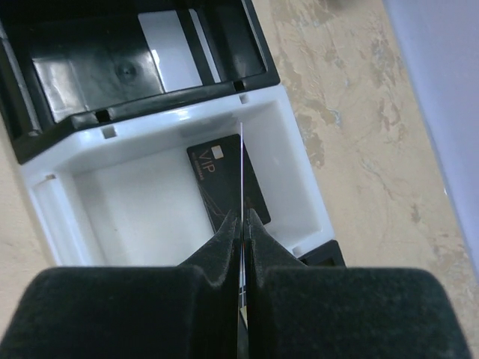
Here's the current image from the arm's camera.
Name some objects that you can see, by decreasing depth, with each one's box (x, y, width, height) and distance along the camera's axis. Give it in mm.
1. black VIP card: [187, 135, 84, 97]; 261 mm
2. white plastic box: [21, 85, 313, 181]; 236 mm

